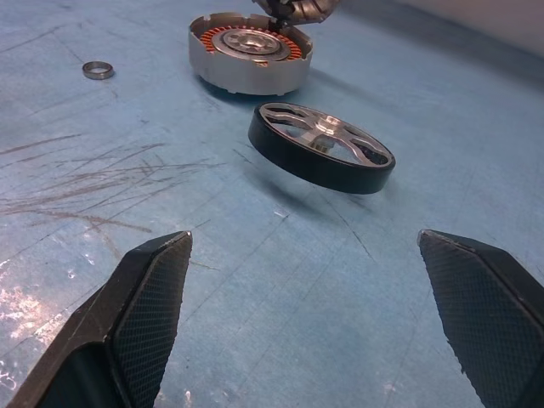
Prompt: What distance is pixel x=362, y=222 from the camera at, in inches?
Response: About 7.4 inches from the camera.

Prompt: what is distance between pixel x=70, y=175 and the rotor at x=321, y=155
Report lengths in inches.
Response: 5.1 inches or so.

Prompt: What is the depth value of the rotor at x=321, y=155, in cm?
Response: It's about 16.0 centimeters away.

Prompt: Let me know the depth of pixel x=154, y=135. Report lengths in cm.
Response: Its depth is about 20.6 centimeters.

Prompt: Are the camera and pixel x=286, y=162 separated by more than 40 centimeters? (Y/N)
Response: N

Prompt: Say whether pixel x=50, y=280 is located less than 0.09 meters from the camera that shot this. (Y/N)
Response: N

